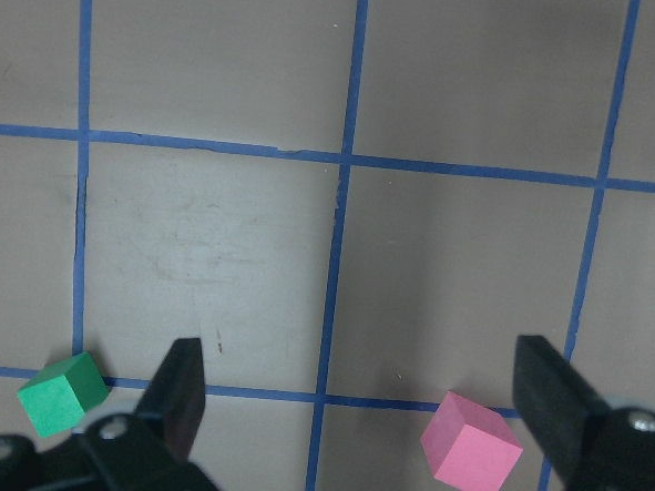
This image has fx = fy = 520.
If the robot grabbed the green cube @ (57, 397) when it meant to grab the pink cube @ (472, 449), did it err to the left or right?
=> left
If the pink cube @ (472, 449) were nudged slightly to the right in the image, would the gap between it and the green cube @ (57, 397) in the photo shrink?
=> no
